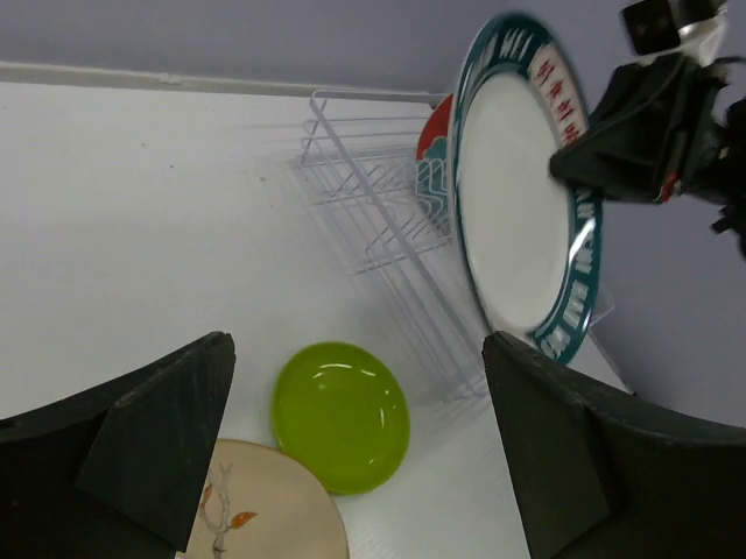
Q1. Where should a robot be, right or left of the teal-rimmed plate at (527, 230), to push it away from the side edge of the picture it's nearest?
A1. right

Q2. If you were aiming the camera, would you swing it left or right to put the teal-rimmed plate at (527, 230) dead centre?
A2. right

